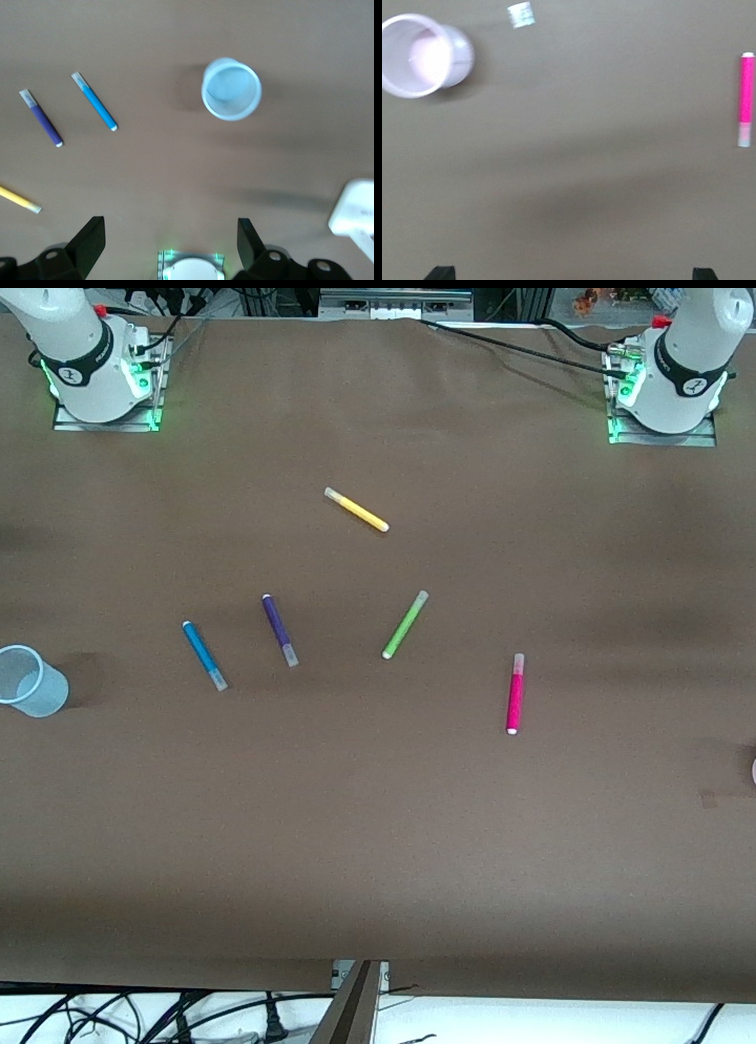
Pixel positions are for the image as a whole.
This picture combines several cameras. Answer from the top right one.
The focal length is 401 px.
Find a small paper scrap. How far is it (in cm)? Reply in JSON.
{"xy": [519, 14], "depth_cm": 52.1}
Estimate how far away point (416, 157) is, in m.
0.548
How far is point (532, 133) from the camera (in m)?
0.549
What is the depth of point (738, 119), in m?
0.558
